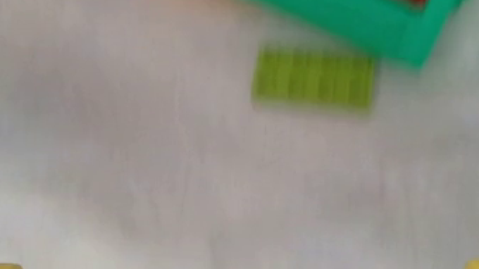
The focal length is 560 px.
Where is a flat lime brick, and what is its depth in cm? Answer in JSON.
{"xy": [314, 80], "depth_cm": 29.7}
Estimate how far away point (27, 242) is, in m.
0.302
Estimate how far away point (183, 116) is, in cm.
31.5
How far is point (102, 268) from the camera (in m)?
0.288
